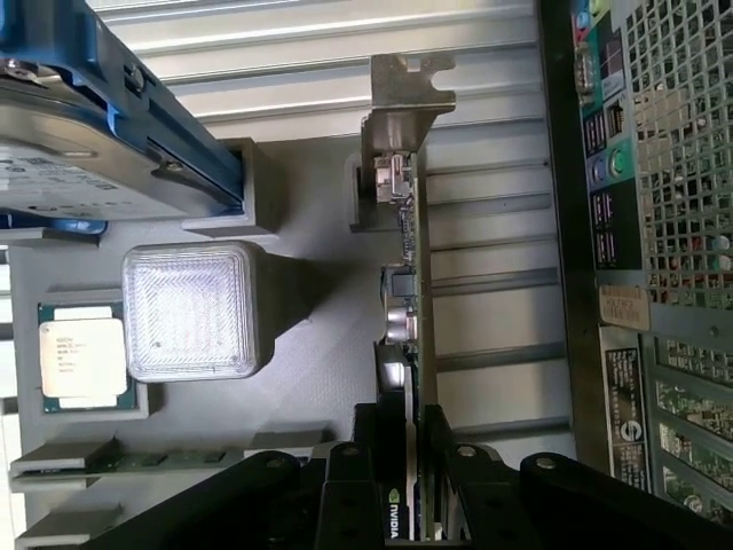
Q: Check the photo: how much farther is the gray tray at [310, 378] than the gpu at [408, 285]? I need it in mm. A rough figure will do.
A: Close to 76mm.
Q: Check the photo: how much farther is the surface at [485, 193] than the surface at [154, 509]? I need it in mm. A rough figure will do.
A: Close to 150mm.
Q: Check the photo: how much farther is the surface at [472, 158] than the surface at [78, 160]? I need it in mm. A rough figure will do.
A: Close to 109mm.
